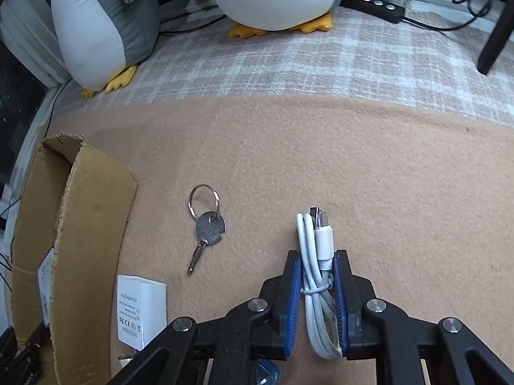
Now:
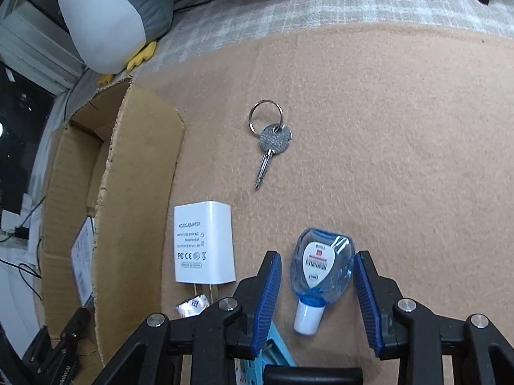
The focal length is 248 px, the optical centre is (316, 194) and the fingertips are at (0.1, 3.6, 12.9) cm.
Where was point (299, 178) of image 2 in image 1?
[226, 276]
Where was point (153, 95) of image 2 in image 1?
[104, 157]
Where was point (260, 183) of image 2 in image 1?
[191, 271]
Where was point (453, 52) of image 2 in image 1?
[426, 145]
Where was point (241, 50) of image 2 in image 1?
[199, 109]
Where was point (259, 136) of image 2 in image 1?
[197, 220]
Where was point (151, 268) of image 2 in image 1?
[99, 316]
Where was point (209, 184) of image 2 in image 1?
[151, 255]
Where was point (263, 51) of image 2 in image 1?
[219, 115]
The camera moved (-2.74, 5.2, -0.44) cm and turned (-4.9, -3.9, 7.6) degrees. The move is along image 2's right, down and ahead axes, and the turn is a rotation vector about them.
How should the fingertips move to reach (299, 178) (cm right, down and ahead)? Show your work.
Match in image 1: (226, 276)
Lens distortion: too large to triangulate
Depth by eye ≈ 14.4 cm
Right of the camera = (x - centre x) × depth / focal length = (299 - 316) × 14.4 / 248 = -1.0 cm
Down from the camera = (y - centre y) × depth / focal length = (178 - 194) × 14.4 / 248 = -0.9 cm
From the fingertips = (right, down, depth) - fingertips = (-1.0, -0.9, 14.4) - (0.1, 3.6, 12.9) = (-1.1, -4.5, 1.5) cm
Between the fingers? no
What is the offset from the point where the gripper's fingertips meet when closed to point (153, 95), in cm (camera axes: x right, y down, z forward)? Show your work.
Match in image 1: (104, 157)
Lens distortion: too large to triangulate
Depth by eye ≈ 13.4 cm
Right of the camera ≈ -11.3 cm
Down from the camera ≈ -6.9 cm
From the fingertips = (right, down, depth) - fingertips = (-11.3, -6.9, 13.4) - (0.1, 3.6, 12.9) = (-11.4, -10.5, 0.5) cm
Between the fingers? no
